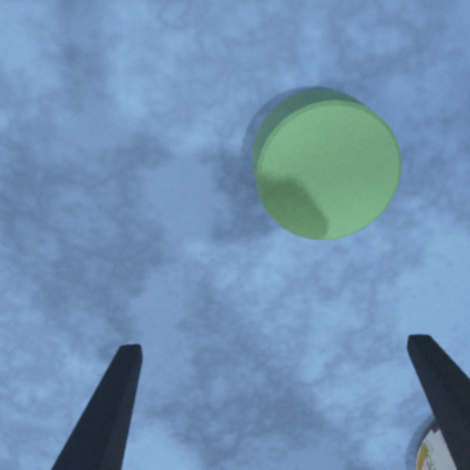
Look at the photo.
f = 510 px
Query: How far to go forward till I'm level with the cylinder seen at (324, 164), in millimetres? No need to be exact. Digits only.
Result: 66
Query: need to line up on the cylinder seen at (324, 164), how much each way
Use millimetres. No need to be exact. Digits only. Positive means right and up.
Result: 21, 25
